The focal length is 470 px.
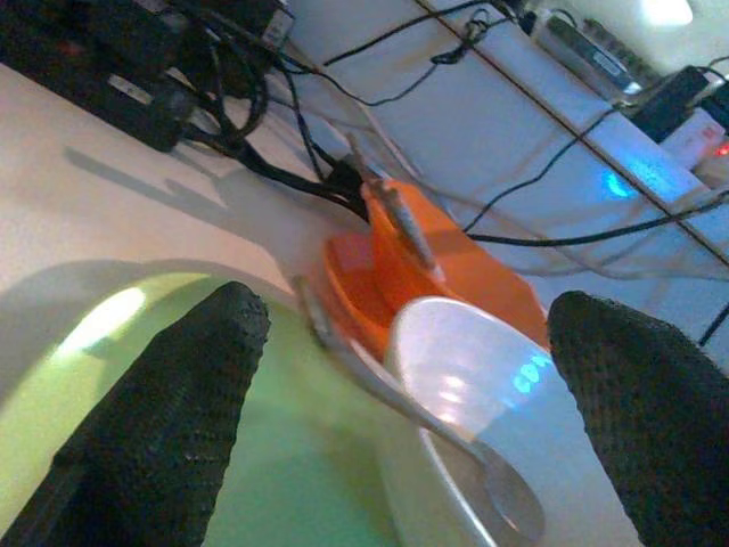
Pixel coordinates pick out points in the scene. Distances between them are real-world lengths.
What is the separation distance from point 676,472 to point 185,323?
0.258 ft

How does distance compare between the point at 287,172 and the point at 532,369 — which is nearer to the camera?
the point at 532,369

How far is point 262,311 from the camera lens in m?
0.099

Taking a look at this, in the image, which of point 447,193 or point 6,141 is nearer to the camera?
point 6,141

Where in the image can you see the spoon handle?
[341,353]

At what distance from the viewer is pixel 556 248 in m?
0.517

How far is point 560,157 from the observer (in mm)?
485

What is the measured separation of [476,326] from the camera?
24.3 centimetres

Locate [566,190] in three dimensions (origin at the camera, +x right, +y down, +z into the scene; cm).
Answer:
(21.5, -9.5, 49.4)

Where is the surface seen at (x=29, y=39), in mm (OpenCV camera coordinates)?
(-200, -143, 271)

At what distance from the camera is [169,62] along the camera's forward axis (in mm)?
295

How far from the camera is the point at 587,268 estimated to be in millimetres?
515

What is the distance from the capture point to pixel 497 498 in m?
0.213

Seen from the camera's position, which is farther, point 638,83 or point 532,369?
point 638,83

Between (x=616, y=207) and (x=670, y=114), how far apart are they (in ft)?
0.407

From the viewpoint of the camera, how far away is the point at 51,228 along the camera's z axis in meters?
0.208

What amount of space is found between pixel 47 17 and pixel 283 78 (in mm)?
273

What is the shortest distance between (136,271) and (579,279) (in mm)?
463
